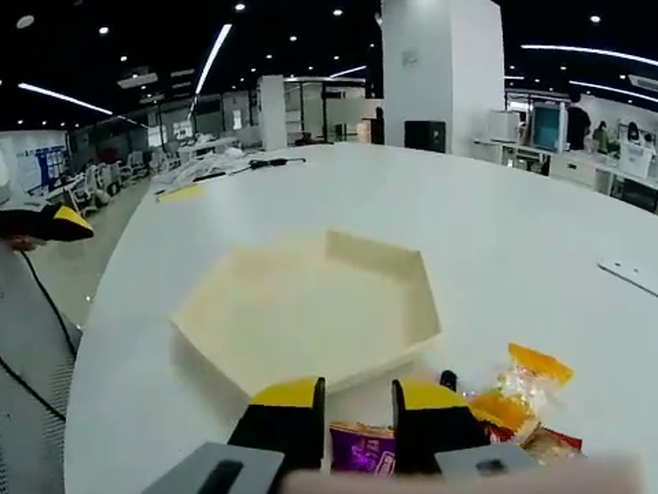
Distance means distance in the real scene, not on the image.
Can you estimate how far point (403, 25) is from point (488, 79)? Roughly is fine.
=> Close to 1.1 metres.
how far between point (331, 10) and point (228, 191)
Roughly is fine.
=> 4.0 metres or so.
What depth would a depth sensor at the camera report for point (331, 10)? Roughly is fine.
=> 3.1 metres.
